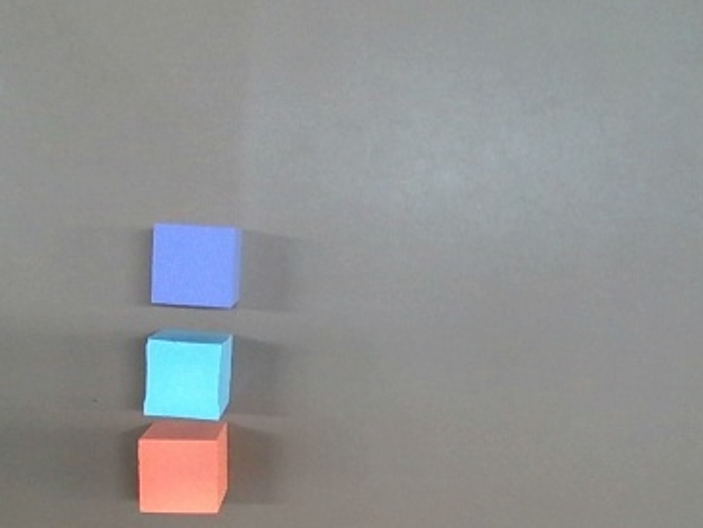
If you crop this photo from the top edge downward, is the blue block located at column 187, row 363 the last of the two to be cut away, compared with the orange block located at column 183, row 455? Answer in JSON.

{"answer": "no"}

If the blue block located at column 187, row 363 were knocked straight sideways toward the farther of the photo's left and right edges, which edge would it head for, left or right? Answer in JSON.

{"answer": "right"}

